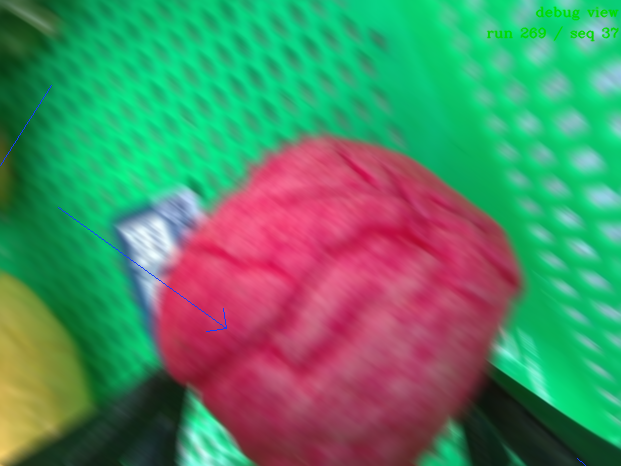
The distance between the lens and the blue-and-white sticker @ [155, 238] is 13cm.
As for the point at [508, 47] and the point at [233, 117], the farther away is the point at [233, 117].
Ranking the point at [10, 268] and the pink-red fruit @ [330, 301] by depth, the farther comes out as the point at [10, 268].
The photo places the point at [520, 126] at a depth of 8cm.
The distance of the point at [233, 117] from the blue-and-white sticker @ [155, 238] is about 5cm.
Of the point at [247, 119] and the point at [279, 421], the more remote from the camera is the point at [247, 119].
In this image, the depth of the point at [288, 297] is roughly 6cm.
